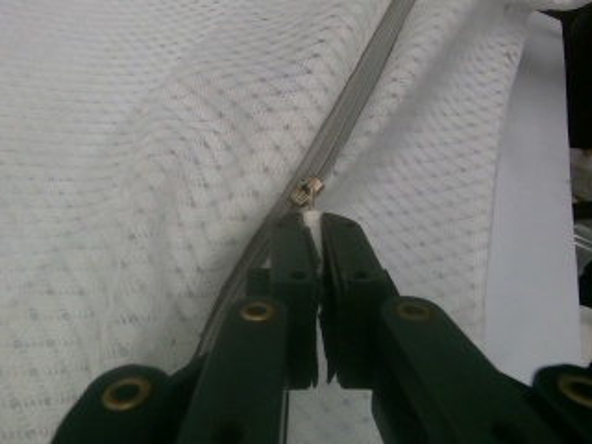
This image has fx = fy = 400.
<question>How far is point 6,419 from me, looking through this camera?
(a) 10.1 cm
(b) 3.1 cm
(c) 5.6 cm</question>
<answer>a</answer>
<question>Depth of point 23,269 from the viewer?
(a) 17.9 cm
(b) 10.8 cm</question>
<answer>b</answer>
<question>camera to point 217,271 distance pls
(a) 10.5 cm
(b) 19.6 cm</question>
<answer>a</answer>
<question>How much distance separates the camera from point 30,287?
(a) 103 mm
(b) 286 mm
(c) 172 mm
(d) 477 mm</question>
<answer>a</answer>
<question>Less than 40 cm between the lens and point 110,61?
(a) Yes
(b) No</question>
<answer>a</answer>
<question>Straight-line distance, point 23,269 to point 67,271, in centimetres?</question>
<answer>1.3 cm</answer>
